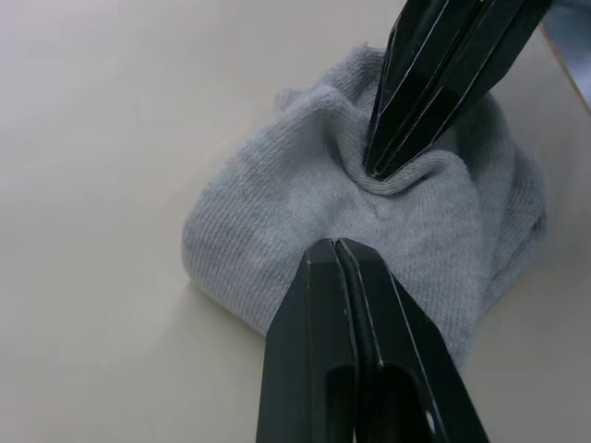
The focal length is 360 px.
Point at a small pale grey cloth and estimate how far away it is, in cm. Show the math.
Location: (454, 221)
Edges: (257, 133), (498, 298)
Span in the image = sqrt((498 - 257)^2 + (298 - 133)^2) = 292 px
Actual span: about 8.4 cm
Distance from the camera = focal length * actual span / span in the image = 360 * 8.4 / 292 = 10.4 cm
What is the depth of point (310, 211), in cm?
10.1
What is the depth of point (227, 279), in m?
0.089
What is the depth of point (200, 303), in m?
0.100
